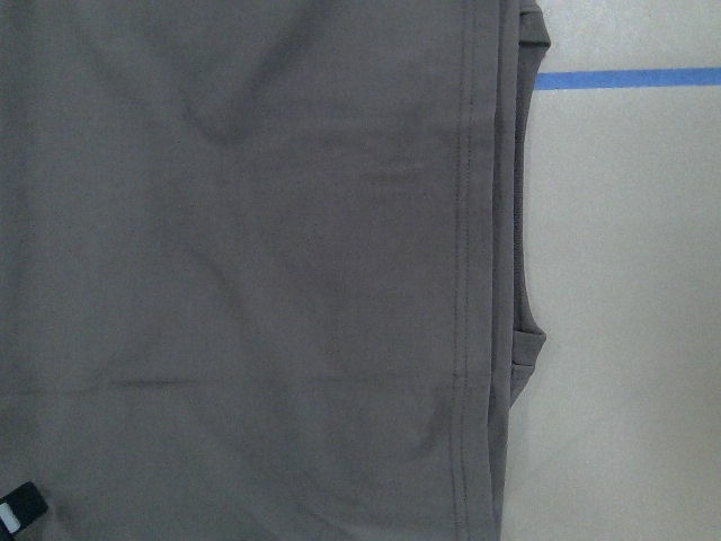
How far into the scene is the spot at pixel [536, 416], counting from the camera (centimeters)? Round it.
30

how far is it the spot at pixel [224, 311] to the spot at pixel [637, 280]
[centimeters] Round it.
24

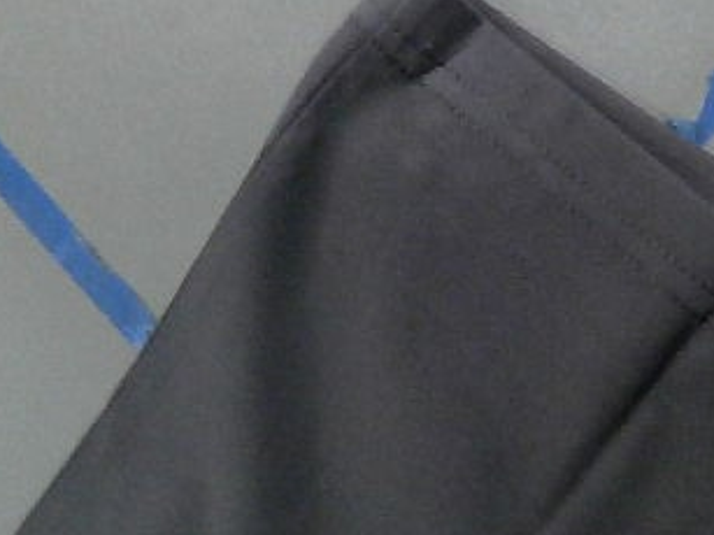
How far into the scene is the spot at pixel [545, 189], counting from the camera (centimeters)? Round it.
24

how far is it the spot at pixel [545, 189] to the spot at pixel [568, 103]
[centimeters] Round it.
2

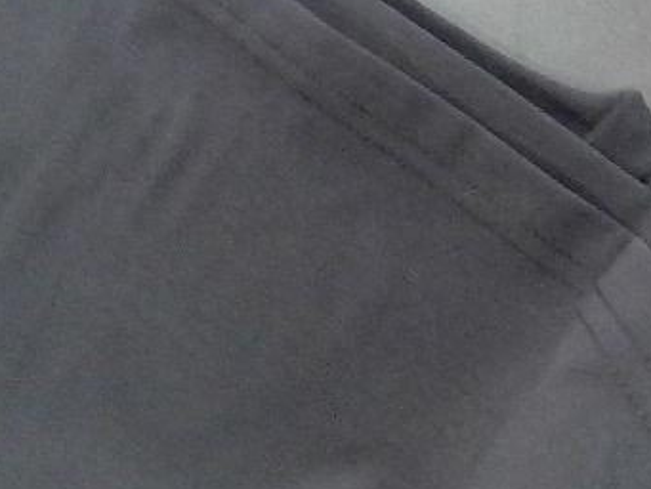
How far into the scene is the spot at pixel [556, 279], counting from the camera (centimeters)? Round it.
23

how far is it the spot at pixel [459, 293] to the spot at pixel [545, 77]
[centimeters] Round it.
6

